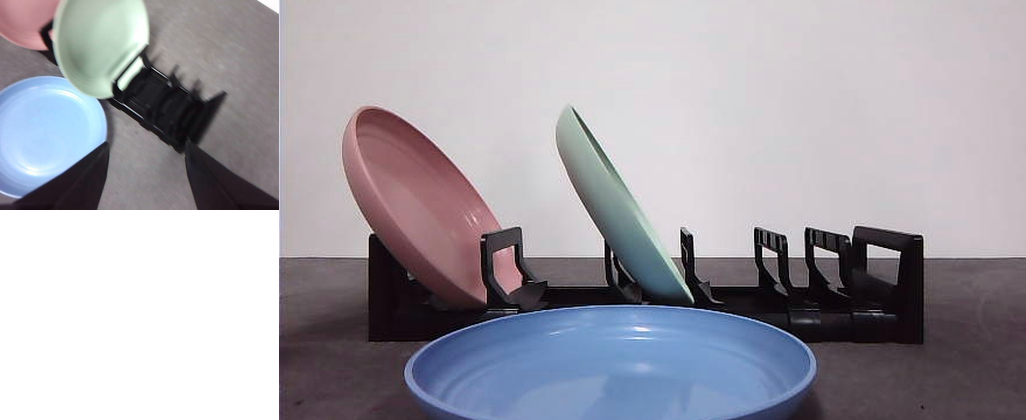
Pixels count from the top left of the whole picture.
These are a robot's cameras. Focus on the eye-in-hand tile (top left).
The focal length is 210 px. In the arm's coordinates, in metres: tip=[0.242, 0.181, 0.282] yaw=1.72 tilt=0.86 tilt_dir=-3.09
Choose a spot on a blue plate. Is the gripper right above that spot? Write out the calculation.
Blue plate: pixel (46, 131)
Going straight down, the gripper lands at: (126, 187)
Offset right in the picture ~ -0.143 m
Offset up in the picture ~ 0.084 m
Picture right, in the arm's axes = (cos(yaw), sin(yaw)) = (cos(1.72), sin(1.72)) = (-0.149, 0.989)
Picture up, in the arm's axes = (-sin(yaw), cos(yaw)) = (-0.989, -0.149)
Move = offset right * picture right + offset up * picture up = -0.143 * (-0.149, 0.989) + 0.084 * (-0.989, -0.149) = (-0.062, -0.154) m
New position = tip + move = (0.242, 0.181) + (-0.062, -0.154) = (0.180, 0.027) m
Length of the move = sqrt((-0.062)**2 + (-0.154)**2) = 0.166 m
Lined up (within 0.02 m)? 0.166 >= 0.02, so no
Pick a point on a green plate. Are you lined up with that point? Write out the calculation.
Green plate: pixel (102, 34)
Going straight down, the gripper lands at: (126, 187)
Offset right in the picture ~ -0.060 m
Offset up in the picture ~ 0.238 m
Picture right, in the arm's axes = (cos(yaw), sin(yaw)) = (cos(1.72), sin(1.72)) = (-0.149, 0.989)
Picture up, in the arm's axes = (-sin(yaw), cos(yaw)) = (-0.989, -0.149)
Move = offset right * picture right + offset up * picture up = -0.060 * (-0.149, 0.989) + 0.238 * (-0.989, -0.149) = (-0.226, -0.095) m
New position = tip + move = (0.242, 0.181) + (-0.226, -0.095) = (0.016, 0.086) m
Length of the move = sqrt((-0.226)**2 + (-0.095)**2) = 0.245 m
Lined up (within 0.02 m)? 0.245 >= 0.02, so no
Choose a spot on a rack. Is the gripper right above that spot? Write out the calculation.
Rack: pixel (171, 108)
Going straight down, the gripper lands at: (126, 187)
Offset right in the picture ~ 0.079 m
Offset up in the picture ~ 0.145 m
Picture right, in the arm's axes = (cos(yaw), sin(yaw)) = (cos(1.72), sin(1.72)) = (-0.149, 0.989)
Picture up, in the arm's axes = (-sin(yaw), cos(yaw)) = (-0.989, -0.149)
Move = offset right * picture right + offset up * picture up = 0.079 * (-0.149, 0.989) + 0.145 * (-0.989, -0.149) = (-0.155, 0.057) m
New position = tip + move = (0.242, 0.181) + (-0.155, 0.057) = (0.087, 0.238) m
Length of the move = sqrt((-0.155)**2 + 0.057**2) = 0.165 m
Lined up (within 0.02 m)? 0.165 >= 0.02, so no
